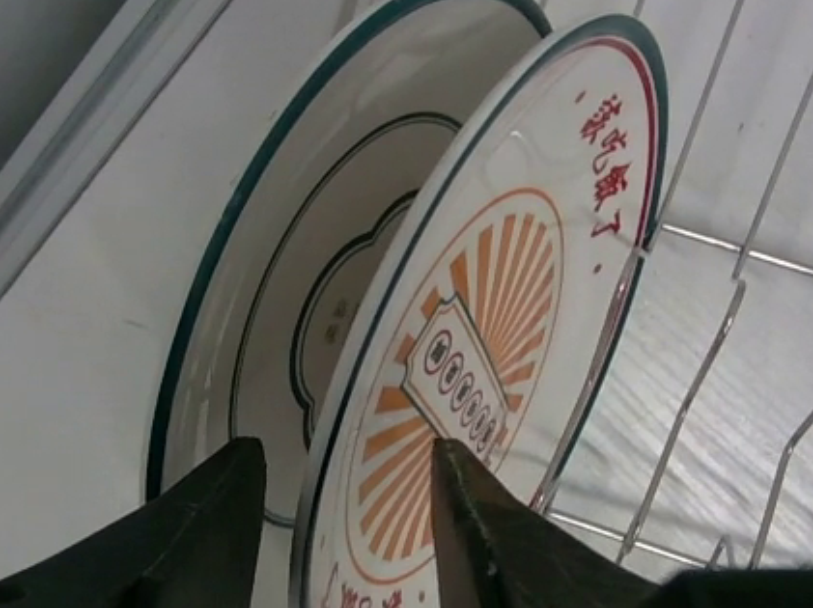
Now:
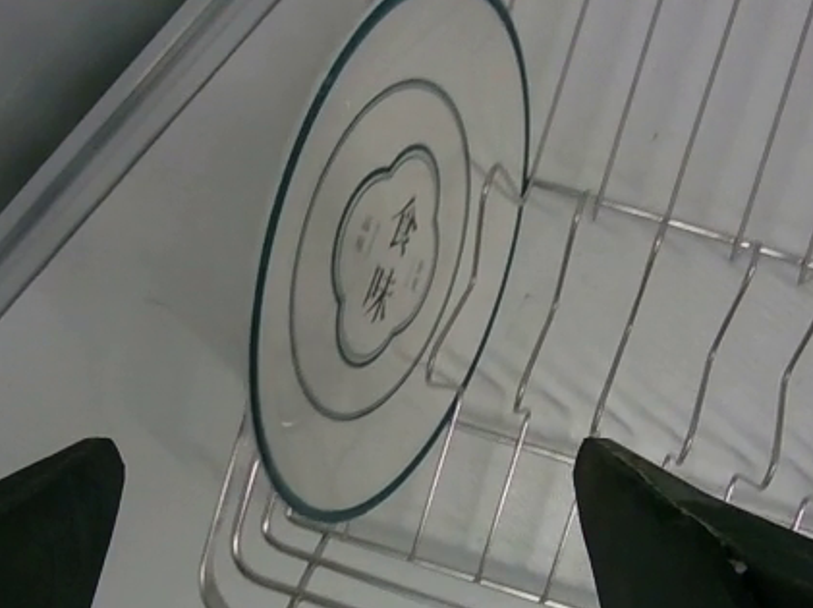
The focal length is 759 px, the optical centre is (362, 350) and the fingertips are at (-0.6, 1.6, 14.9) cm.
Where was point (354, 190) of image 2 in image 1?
[325, 266]
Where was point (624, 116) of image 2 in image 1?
[703, 102]
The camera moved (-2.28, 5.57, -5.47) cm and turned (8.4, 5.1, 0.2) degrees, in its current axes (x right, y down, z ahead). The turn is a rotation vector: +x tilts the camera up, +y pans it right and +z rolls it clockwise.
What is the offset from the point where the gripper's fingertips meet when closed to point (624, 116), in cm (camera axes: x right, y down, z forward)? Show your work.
Same point in image 1: (703, 102)
Lens distortion: small
Without the rotation = (703, 102) rotated by (-8.4, -5.1, -0.2) degrees = (614, 226)
Shift in y = 226 - 116 = 110 px
Pixels from centre = 226 - 350 = -124 px
Depth = (focal length · move down - pixels from centre · move ahead) / shift = (759 · 5.57 - (-124) · (-5.47)) / 110 = (4227.63 - 678.28) / 110 = 3549.35 / 110 = 32.3 cm
Right of the camera = (x - centre x) · depth / focal length = (624 - 362) · 32.3 / 759 = 11.1 cm
Down from the camera = (y - centre y) · depth / focal length = (116 - 350) · 32.3 / 759 = -10.0 cm
Offset = (right, down, depth) - fingertips = (11.1, -10.0, 32.3) - (-0.6, 1.6, 14.9) = (11.7, -11.6, 17.4) cm
Is that point where the fingertips would close? no
